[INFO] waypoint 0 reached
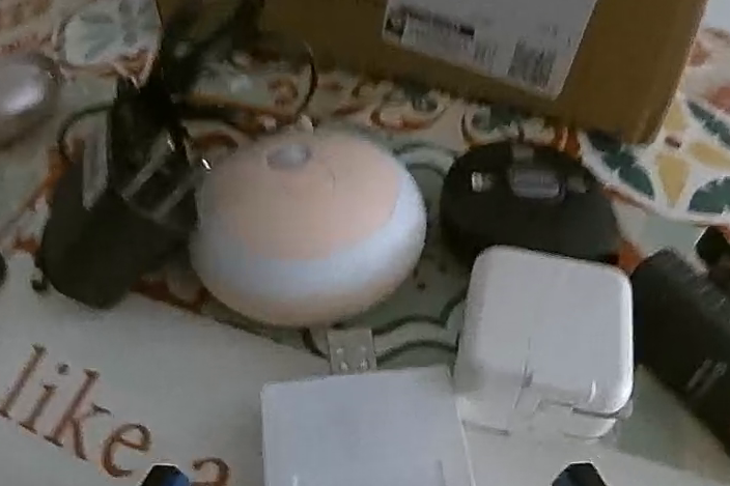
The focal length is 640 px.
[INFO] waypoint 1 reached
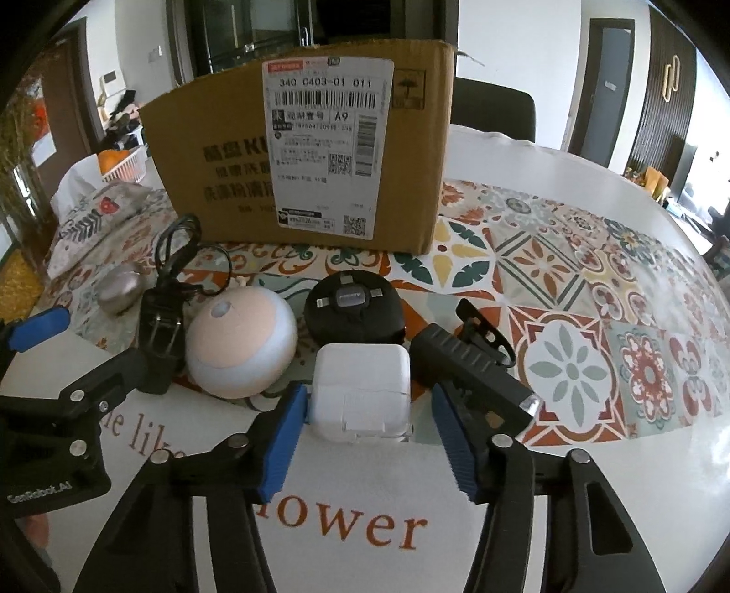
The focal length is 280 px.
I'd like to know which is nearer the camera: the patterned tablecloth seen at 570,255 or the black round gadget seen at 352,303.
black round gadget
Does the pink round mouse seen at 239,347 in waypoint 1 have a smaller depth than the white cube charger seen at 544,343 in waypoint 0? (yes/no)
yes
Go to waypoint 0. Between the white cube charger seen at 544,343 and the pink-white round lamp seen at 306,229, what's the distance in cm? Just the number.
6.9
